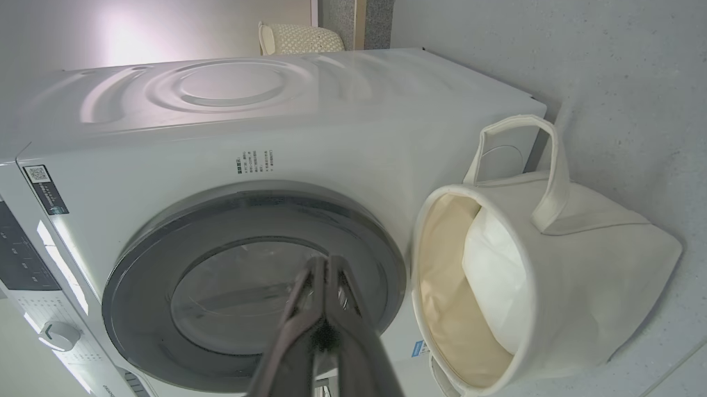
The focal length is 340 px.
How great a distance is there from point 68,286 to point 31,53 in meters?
1.00

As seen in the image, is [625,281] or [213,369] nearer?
[625,281]

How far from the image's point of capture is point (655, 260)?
37.3cm

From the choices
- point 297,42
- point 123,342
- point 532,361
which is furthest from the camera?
point 297,42

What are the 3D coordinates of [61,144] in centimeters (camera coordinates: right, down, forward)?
(-33.8, -6.4, 36.8)

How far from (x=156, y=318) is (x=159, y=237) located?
163mm

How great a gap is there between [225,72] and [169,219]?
1.179 ft

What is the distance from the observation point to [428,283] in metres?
0.59

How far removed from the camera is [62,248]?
1.318 feet

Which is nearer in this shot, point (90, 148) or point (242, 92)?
point (90, 148)

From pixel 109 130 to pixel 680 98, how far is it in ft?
2.13

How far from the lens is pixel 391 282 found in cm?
54.7

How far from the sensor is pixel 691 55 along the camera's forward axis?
1.182ft

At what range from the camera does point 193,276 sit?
0.48m

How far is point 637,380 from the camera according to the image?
44.0cm

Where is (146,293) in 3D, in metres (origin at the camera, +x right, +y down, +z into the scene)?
(-0.288, 0.131, 0.446)

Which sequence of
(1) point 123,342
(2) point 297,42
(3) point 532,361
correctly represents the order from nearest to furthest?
(3) point 532,361 < (1) point 123,342 < (2) point 297,42

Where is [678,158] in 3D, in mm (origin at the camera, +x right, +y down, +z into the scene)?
(346, -43, 382)

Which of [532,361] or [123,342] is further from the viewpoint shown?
[123,342]

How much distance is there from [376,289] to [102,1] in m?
1.17

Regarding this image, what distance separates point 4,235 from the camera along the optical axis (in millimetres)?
375

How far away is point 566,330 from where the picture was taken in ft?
1.13

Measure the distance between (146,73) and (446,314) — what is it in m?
0.71
